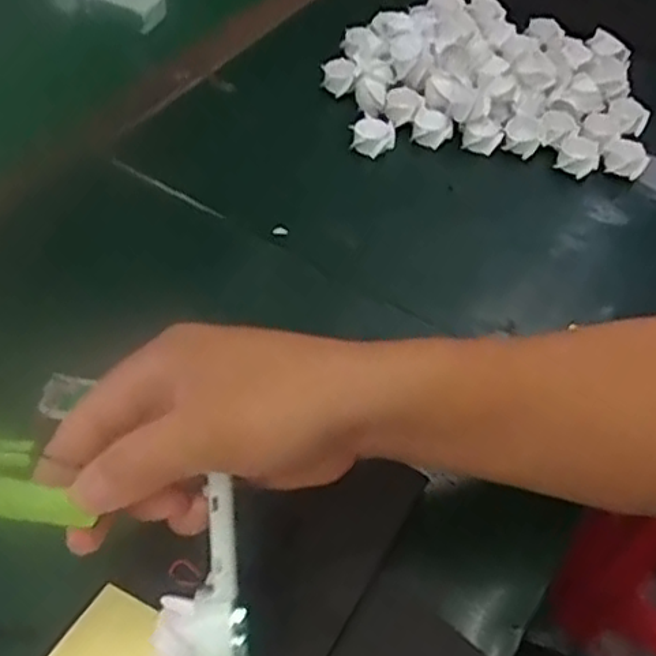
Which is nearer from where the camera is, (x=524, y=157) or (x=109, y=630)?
(x=109, y=630)

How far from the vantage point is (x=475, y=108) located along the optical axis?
582mm

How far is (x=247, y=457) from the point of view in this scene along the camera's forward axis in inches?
12.18

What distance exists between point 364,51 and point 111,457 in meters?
0.44

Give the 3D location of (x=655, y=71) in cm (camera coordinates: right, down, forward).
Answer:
(26.4, -20.6, 65.0)

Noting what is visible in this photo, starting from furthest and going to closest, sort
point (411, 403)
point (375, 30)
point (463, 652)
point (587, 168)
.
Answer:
point (375, 30), point (587, 168), point (463, 652), point (411, 403)

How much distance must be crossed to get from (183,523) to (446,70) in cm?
41.7

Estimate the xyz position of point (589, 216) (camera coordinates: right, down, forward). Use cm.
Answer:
(18.2, -7.8, 55.8)

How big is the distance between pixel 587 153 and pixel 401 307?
0.634 ft

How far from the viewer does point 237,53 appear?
654 millimetres

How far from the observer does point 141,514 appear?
324mm

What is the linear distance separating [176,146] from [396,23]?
0.669 ft

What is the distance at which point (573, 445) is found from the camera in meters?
0.35

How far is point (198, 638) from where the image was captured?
31.6 cm

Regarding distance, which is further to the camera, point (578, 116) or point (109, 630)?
point (578, 116)

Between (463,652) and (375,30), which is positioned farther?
(375,30)

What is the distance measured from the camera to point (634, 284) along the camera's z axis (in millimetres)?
524

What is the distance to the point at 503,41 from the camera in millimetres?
636

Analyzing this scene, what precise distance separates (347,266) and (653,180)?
238 millimetres

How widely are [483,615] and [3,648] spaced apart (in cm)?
22.3

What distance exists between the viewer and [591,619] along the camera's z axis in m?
1.02

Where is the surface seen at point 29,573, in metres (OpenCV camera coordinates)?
(-0.141, 0.116, 0.379)

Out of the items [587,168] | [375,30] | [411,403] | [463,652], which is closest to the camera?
[411,403]
